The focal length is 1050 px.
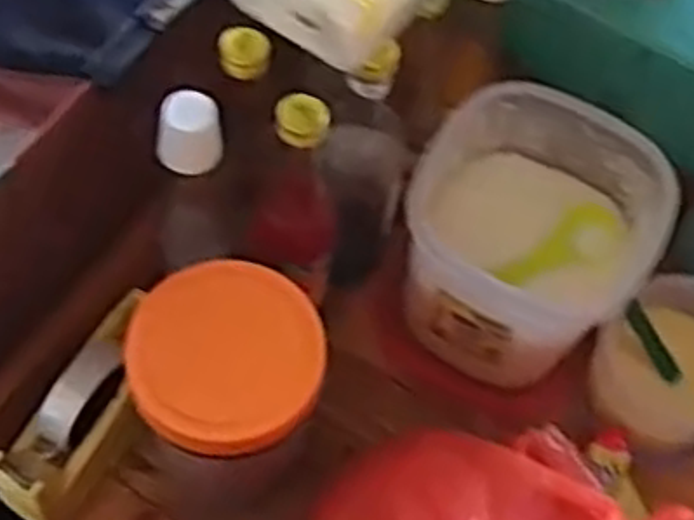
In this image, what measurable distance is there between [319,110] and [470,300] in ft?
0.641

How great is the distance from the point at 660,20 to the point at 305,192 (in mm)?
293

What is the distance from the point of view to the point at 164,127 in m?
0.630

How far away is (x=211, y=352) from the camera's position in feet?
2.135

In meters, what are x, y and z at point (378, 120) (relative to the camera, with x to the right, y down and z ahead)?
(0.021, -0.097, 0.729)

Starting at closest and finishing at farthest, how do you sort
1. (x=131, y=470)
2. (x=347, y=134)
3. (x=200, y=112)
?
1. (x=200, y=112)
2. (x=347, y=134)
3. (x=131, y=470)

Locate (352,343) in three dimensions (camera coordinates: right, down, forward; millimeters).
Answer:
(4, 70, 879)

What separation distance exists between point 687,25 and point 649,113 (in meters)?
0.068

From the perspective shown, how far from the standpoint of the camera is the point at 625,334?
0.820 metres

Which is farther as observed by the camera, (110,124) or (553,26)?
(553,26)

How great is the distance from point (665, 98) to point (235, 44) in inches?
12.44

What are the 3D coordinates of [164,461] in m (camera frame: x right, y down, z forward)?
(-0.141, 0.156, 0.805)

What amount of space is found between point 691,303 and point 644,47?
203mm

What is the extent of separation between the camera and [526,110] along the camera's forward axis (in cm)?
79.2

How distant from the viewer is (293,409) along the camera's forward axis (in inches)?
25.78

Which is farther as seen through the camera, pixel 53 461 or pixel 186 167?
pixel 53 461

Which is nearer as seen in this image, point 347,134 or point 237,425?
point 237,425

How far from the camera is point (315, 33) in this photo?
2.058 ft

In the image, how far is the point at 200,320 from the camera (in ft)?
2.151

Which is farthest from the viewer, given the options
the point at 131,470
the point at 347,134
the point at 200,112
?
the point at 131,470

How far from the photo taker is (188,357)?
25.52 inches

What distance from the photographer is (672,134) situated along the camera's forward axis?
0.775 m

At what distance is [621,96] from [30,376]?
1.543ft
